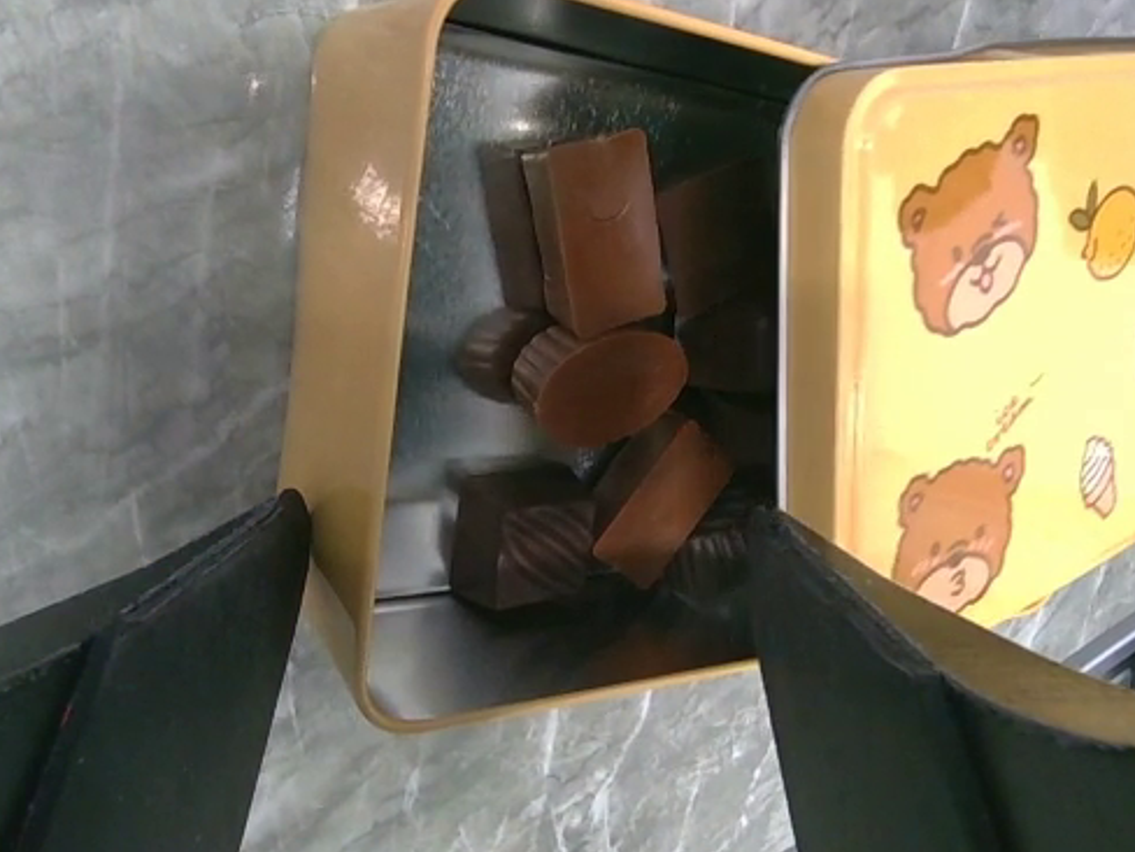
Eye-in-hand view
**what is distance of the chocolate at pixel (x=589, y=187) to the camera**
16.1 cm

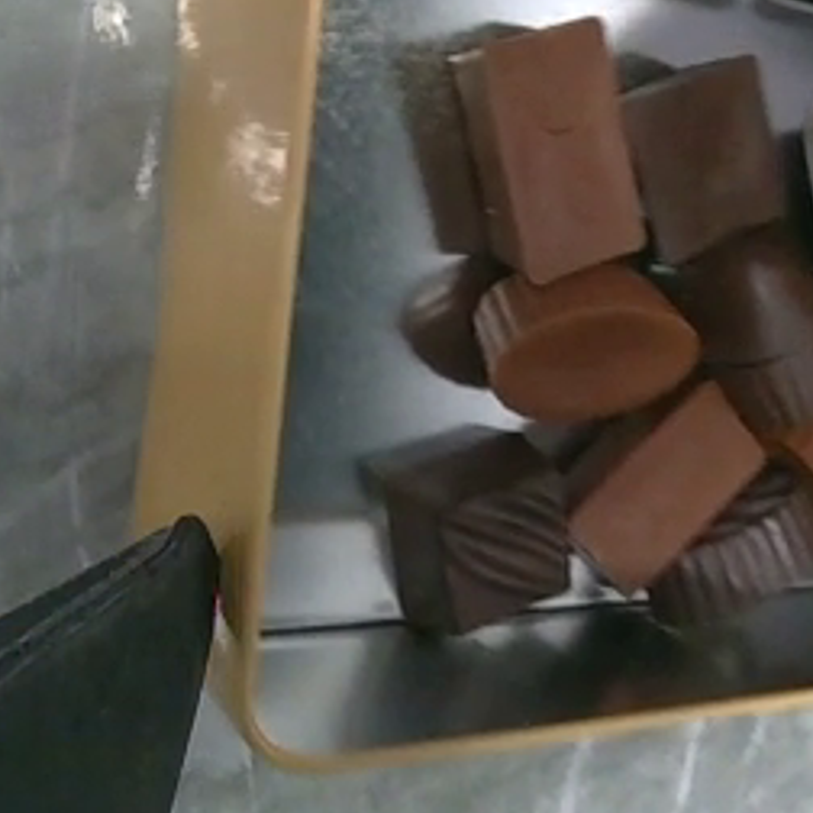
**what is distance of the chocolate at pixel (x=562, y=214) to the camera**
18.9 cm

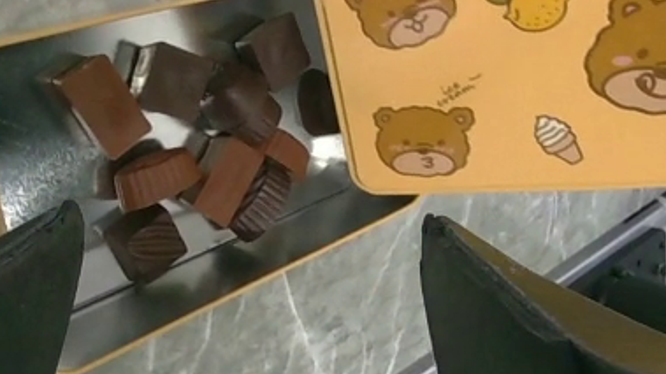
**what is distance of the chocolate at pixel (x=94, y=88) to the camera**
25.3 cm

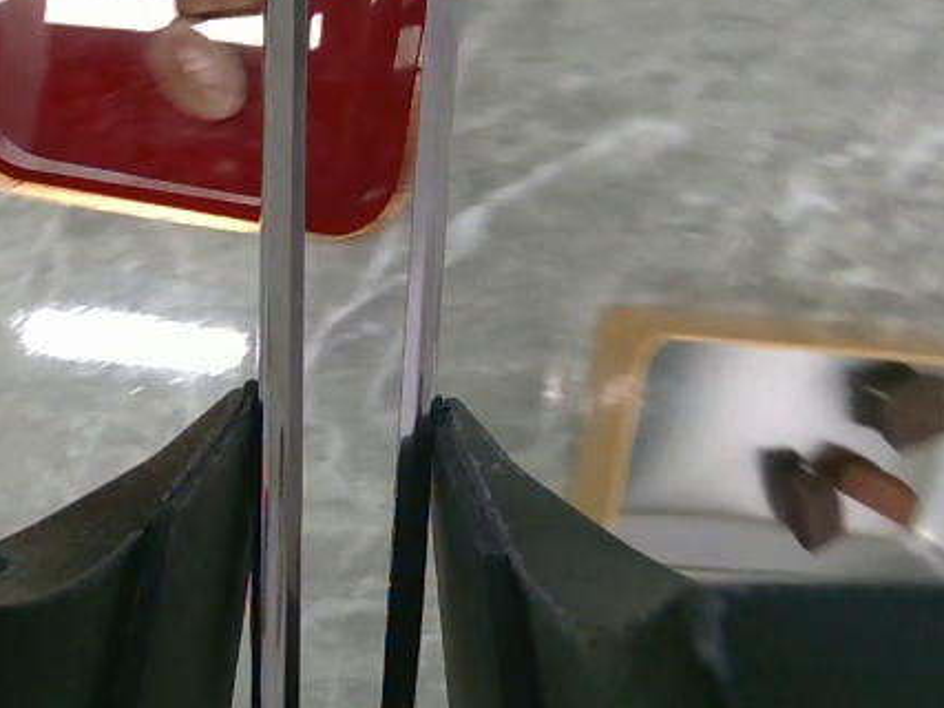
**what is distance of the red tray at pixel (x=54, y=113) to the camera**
31.8 cm

